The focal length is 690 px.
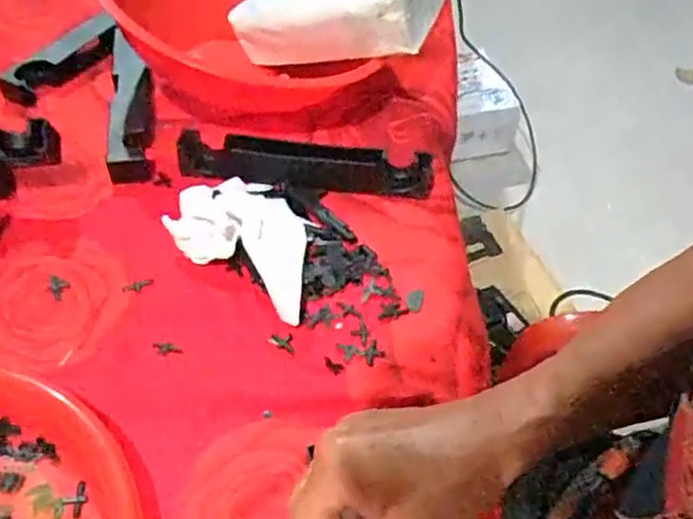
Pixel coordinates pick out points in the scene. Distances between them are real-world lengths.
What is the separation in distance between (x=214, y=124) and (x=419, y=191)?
192 mm

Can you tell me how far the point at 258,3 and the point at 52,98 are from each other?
0.199m

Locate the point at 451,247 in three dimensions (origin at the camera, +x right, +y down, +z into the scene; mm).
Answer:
(80, -9, 518)

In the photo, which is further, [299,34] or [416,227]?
[299,34]

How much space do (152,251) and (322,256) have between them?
12.2 centimetres

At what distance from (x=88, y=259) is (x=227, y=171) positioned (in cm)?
12.8

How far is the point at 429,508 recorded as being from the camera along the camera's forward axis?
28.3 centimetres

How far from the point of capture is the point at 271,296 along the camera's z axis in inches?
18.20

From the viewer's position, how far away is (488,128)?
131.5cm

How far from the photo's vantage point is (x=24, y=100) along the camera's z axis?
59.1 centimetres

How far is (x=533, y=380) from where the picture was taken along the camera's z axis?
1.045 feet

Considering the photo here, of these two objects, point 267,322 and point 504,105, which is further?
point 504,105

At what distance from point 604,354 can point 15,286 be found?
375 millimetres

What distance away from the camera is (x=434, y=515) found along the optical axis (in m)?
0.283

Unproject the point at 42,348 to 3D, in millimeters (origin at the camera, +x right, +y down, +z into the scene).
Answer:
(-192, 56, 432)

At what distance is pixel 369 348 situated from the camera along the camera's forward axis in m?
0.442

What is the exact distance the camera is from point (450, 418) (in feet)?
0.984

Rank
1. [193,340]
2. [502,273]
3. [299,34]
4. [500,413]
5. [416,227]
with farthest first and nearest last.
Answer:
[502,273] → [299,34] → [416,227] → [193,340] → [500,413]

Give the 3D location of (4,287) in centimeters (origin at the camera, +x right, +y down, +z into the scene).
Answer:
(-23.1, 1.9, 46.3)

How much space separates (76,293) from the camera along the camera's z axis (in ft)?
1.507

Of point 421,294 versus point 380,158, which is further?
point 380,158

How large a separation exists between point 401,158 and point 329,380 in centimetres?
20.4

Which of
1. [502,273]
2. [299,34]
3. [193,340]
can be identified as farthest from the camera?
[502,273]
